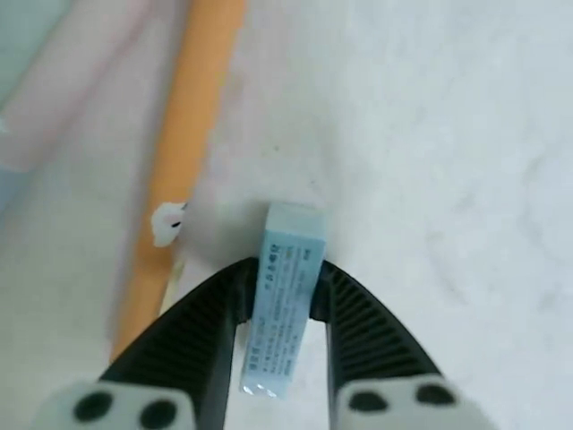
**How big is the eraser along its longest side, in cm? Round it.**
approx. 7cm

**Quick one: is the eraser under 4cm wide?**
yes

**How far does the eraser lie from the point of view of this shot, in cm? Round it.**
approx. 12cm

